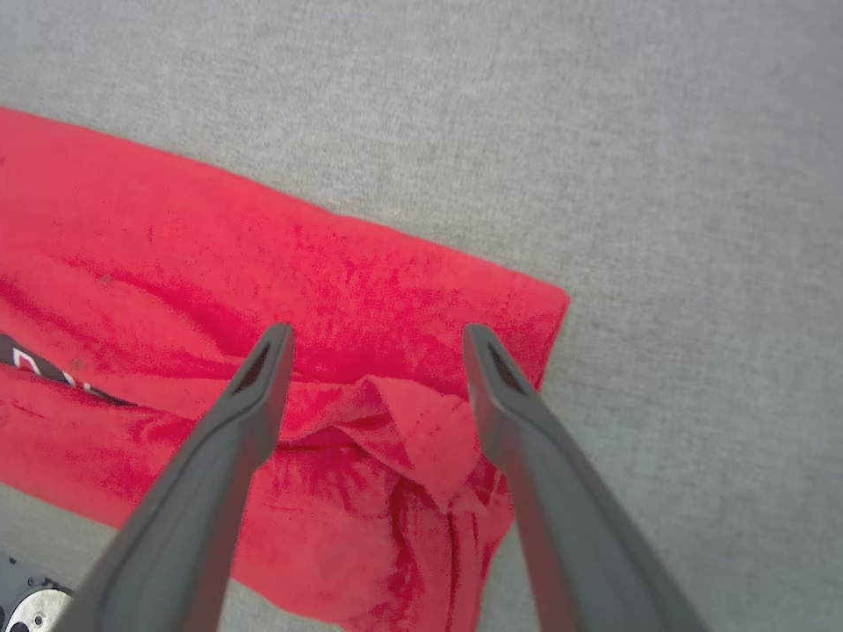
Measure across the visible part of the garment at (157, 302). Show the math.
Real span ~ 14.6 cm
Endpoints: (84, 515), (205, 165)
Span in the image = sqrt((205 - 84)**2 + (515 - 165)**2) = 370 px
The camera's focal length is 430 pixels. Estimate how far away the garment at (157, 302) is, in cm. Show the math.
Distance from the camera = focal length * real span / span in the image = 430 * 14.6 / 370 = 17.0 cm
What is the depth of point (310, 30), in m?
0.189
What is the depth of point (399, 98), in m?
0.175
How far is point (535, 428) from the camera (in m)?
0.076
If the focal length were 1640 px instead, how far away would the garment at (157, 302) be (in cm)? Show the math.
Distance from the camera = focal length * real span / span in the image = 1640 * 14.6 / 370 = 64.7 cm
